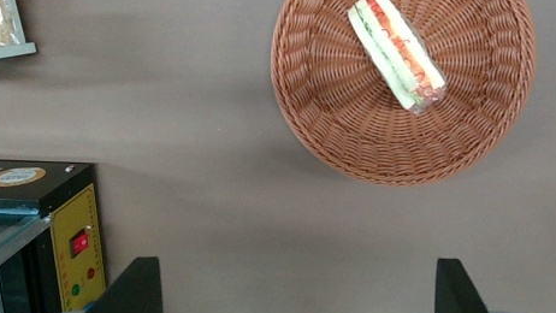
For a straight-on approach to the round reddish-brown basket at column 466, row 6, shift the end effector 0.165 m to the right and 0.114 m up.
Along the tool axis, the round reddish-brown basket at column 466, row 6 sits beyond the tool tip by 0.402 m.
